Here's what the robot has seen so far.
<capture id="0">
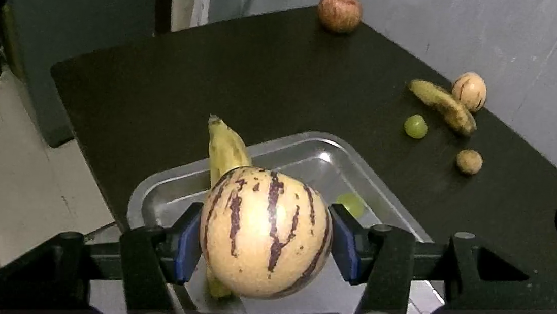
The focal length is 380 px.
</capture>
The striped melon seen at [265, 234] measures 4.7 cm across.
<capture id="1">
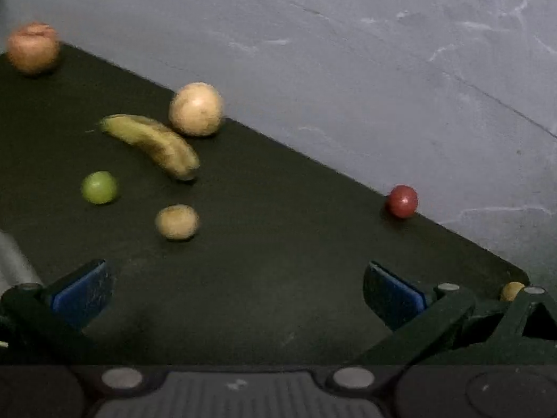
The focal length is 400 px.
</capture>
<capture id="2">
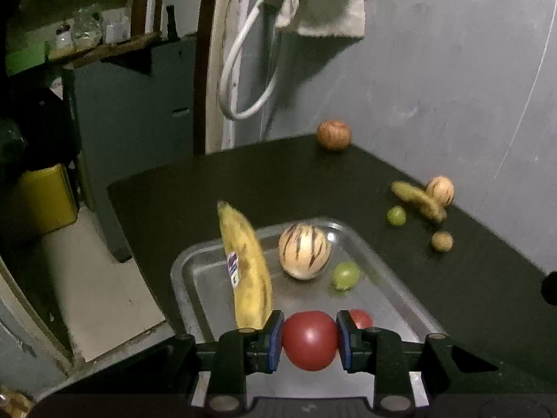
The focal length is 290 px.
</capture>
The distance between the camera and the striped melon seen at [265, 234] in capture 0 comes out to 11.9 cm.
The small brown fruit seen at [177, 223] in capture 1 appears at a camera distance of 28.5 cm.
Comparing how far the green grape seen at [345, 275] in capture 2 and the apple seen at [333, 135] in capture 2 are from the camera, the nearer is the green grape.
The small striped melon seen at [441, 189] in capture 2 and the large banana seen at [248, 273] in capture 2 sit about 34.9 cm from each other.
